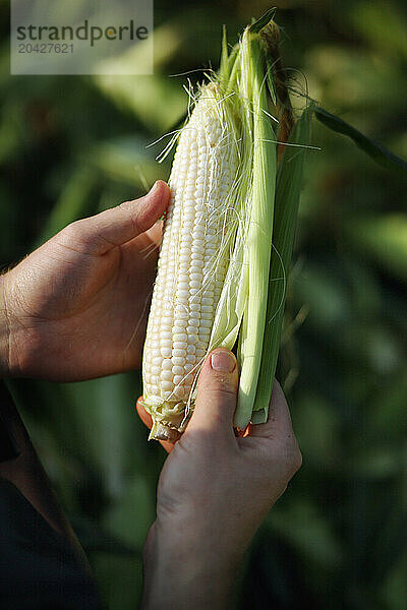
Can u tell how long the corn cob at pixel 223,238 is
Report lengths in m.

0.248m

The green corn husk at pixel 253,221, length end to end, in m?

0.237m

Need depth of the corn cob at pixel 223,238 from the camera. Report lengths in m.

0.414m

